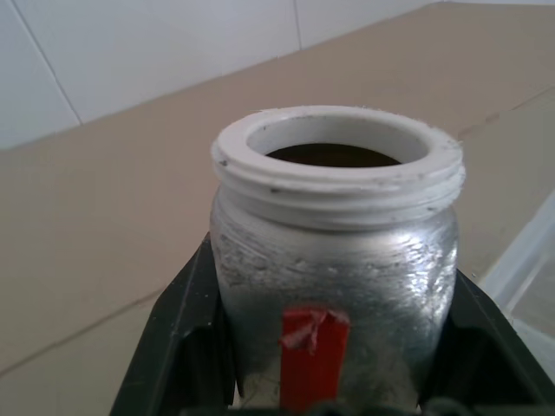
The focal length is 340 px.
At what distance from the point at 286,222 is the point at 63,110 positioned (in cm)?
58.9

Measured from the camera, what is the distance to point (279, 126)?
0.07 m

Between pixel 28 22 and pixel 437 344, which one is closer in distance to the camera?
pixel 437 344

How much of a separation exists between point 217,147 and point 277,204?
0.052 feet

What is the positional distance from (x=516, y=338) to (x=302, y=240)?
42 mm

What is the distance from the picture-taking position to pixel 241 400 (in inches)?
2.71

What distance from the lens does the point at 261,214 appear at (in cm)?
5.4

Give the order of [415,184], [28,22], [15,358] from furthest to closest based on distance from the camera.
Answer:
[28,22] > [15,358] > [415,184]

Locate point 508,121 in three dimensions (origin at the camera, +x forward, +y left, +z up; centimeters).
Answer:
(32.8, -22.1, 8.5)

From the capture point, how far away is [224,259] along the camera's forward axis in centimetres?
5.9

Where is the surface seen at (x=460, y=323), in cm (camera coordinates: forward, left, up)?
(5.9, -3.1, -2.0)

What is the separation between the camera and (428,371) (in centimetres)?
6.4

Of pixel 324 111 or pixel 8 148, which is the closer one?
pixel 324 111

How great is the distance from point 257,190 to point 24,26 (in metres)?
0.58

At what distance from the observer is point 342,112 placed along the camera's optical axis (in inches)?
2.64

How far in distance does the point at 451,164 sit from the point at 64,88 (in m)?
0.59

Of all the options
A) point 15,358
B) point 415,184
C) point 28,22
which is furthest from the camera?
point 28,22

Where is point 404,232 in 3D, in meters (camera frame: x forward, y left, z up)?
(0.053, -0.019, -0.004)

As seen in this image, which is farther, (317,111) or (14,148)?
(14,148)

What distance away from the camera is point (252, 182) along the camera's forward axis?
0.05m

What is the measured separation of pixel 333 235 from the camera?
0.170 feet

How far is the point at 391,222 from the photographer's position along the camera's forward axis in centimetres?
5.2
